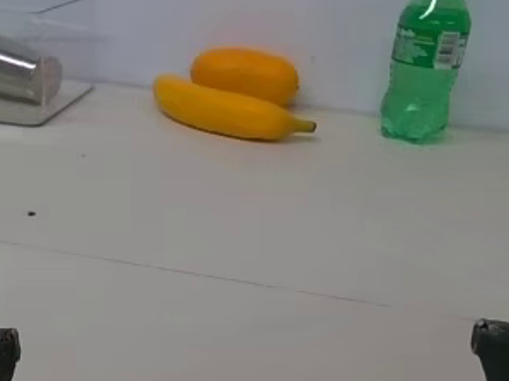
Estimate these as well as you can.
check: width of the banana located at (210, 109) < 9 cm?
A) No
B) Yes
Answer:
B
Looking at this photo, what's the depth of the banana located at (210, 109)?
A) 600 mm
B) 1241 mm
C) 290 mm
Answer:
A
